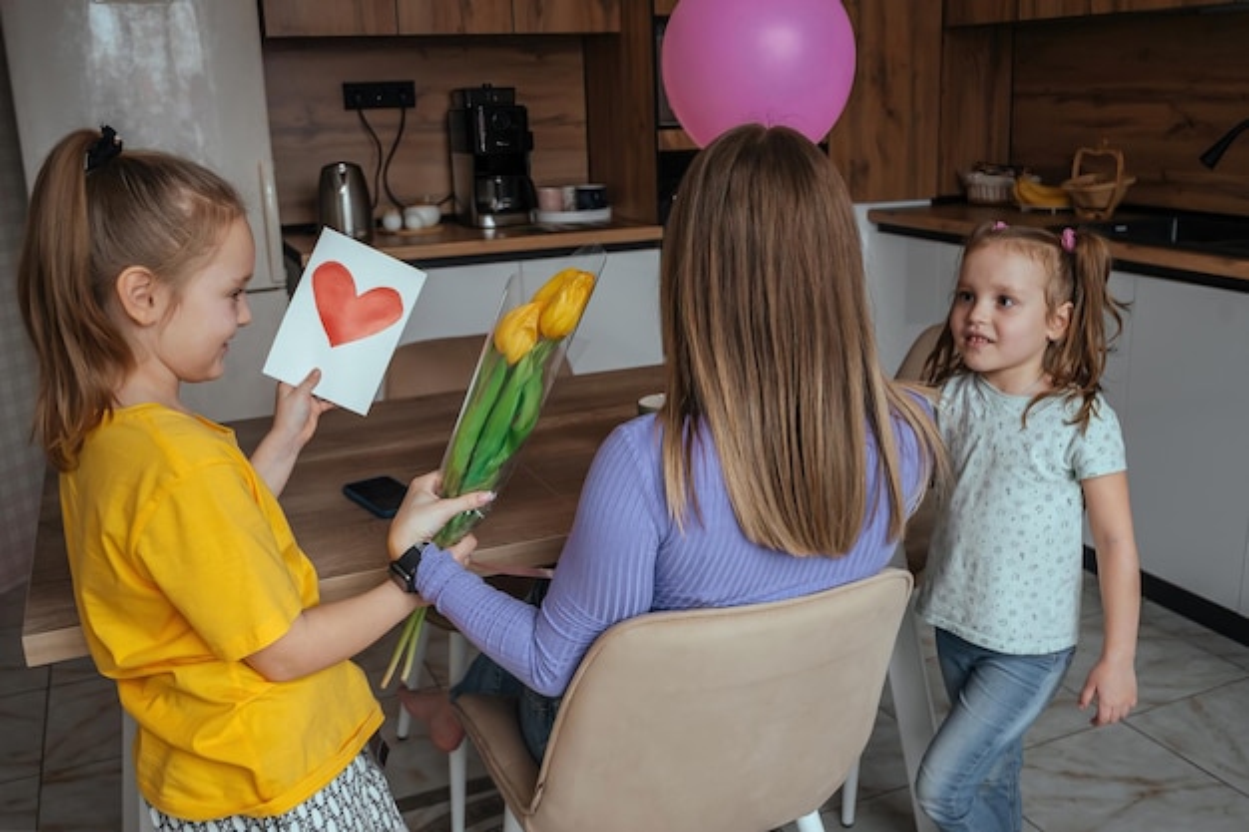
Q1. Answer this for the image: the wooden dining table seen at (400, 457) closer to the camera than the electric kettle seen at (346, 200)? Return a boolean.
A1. true

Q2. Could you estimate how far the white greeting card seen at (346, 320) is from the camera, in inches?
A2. ~87.9 in

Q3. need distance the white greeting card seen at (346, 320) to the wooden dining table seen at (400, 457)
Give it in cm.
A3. ~40.2 cm

